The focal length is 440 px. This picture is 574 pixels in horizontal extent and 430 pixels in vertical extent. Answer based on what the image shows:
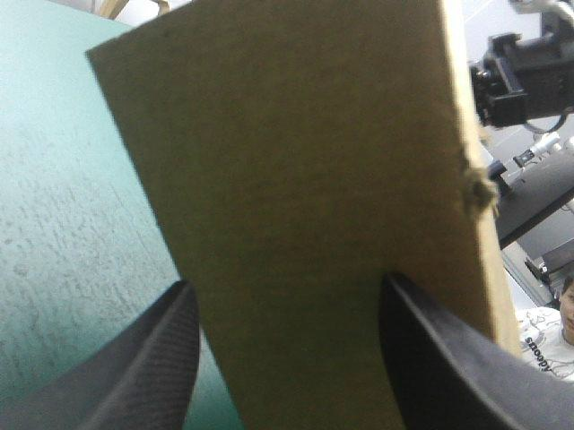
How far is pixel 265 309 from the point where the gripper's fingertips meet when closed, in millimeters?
18

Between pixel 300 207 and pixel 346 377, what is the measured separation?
56 mm

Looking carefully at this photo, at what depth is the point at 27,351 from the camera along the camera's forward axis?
0.295 metres

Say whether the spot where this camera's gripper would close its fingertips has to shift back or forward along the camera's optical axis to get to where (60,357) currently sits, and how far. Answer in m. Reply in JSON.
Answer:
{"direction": "forward", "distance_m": 0.188}

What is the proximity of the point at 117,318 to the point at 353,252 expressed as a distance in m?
0.298

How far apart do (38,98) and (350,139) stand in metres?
0.452

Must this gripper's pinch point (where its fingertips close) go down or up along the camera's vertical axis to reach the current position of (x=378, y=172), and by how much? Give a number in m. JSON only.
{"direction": "up", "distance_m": 0.037}

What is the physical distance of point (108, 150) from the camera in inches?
19.41

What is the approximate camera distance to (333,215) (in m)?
0.119

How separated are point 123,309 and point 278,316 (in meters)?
0.276

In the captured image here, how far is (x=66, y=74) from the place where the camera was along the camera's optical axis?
52.6cm

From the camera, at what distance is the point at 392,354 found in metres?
0.108

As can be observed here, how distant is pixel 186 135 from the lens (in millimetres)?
123

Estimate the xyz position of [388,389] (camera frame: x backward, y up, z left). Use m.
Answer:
(-0.131, -0.058, -0.031)

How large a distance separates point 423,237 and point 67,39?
60.0cm

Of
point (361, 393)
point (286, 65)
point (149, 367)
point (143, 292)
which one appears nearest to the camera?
point (149, 367)

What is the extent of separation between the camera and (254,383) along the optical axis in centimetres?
14.9

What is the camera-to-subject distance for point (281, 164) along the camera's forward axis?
0.118 m

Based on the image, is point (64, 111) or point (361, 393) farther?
point (64, 111)

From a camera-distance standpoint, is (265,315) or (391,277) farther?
(265,315)

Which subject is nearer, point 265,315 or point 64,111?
point 265,315

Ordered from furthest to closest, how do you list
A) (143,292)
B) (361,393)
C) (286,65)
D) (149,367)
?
1. (143,292)
2. (361,393)
3. (286,65)
4. (149,367)

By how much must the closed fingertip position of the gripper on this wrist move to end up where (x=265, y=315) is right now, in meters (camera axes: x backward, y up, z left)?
(-0.017, -0.006, 0.007)

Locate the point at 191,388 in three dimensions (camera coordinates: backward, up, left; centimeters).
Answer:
(-11.0, -4.8, 2.3)

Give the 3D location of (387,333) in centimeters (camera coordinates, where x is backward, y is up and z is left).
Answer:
(-11.0, -3.5, -2.6)

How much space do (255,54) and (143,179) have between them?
5.1 centimetres

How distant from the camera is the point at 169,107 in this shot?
0.399ft
